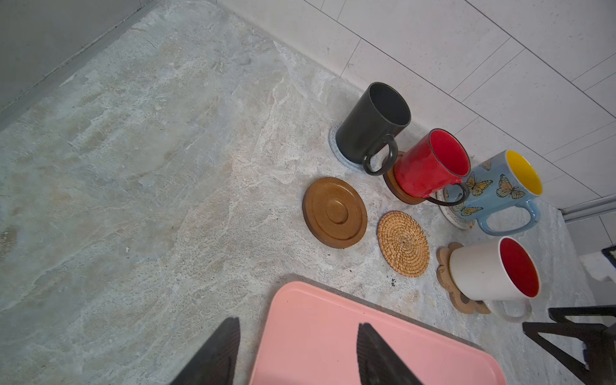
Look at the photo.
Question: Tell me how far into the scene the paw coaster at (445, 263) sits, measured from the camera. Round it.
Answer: Close to 0.39 metres.

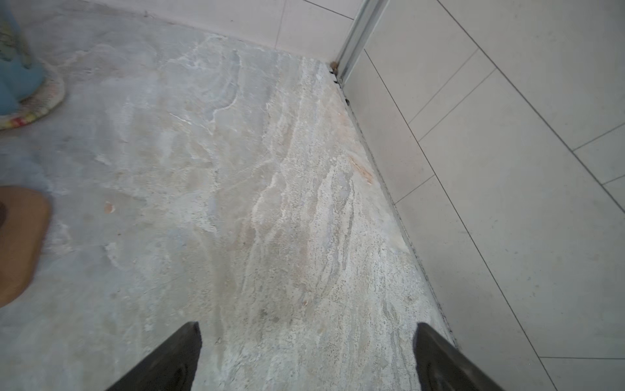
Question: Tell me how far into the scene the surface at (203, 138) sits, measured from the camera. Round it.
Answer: Close to 0.27 metres.

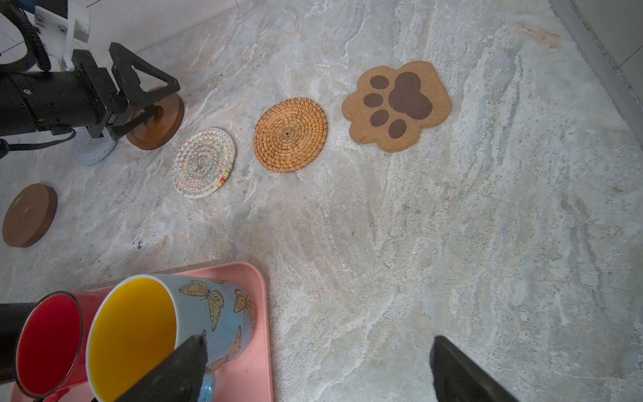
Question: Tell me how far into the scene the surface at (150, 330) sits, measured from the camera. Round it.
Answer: Close to 0.20 metres.

